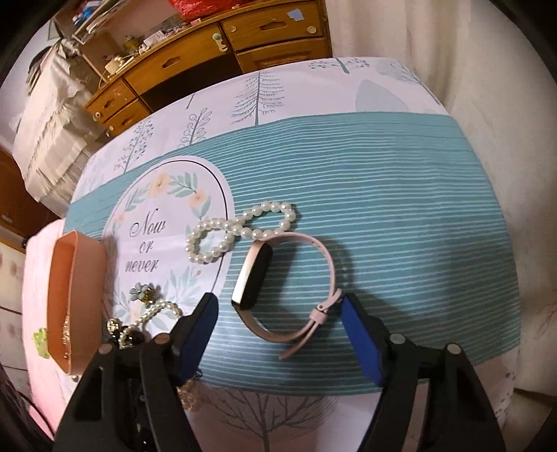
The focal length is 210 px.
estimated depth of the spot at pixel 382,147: 15.0 cm
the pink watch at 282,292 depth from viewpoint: 13.4 cm
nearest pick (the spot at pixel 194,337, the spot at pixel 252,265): The spot at pixel 194,337
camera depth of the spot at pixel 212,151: 19.4 cm
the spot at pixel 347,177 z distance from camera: 14.9 cm
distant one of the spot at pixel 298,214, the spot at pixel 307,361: The spot at pixel 298,214
